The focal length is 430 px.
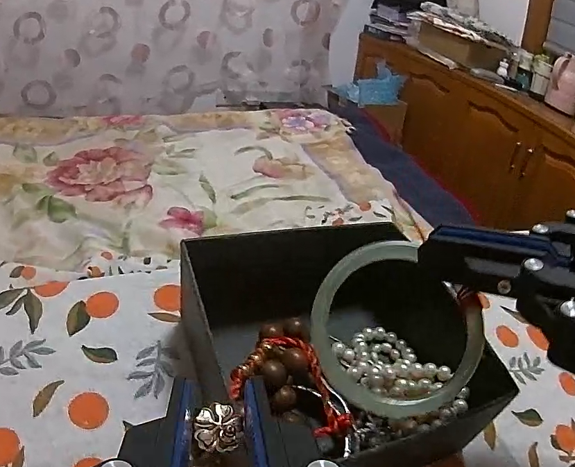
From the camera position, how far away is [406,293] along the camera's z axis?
0.794ft

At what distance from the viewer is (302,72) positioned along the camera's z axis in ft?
6.827

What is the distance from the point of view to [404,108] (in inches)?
73.18

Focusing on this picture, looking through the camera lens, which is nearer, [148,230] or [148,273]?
[148,273]

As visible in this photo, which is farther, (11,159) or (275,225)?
(11,159)

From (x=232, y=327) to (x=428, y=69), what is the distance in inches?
71.70

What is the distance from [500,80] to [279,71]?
3.481 ft

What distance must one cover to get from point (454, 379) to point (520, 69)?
1.910m

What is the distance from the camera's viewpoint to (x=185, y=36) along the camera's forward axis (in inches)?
70.37

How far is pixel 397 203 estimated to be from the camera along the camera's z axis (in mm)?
1003

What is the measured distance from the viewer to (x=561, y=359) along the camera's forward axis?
0.099 meters

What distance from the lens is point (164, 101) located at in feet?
6.315

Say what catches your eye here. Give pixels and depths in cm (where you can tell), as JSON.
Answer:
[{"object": "silver flower-shaped ornament", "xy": [218, 427], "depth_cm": 11.6}, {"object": "pearl strand", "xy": [394, 367]}, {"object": "black box", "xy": [220, 277], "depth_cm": 22.0}, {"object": "pale green jade bangle", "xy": [394, 325]}, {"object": "red cord", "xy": [309, 362]}]

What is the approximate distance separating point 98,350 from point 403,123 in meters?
1.930

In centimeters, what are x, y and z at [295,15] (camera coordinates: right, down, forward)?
(7.6, -106.7, 190.1)

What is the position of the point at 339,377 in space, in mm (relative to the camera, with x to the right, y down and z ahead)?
(25, 65, 187)

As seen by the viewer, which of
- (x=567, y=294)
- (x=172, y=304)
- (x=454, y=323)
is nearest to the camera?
(x=567, y=294)

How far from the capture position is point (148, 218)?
79.7 centimetres
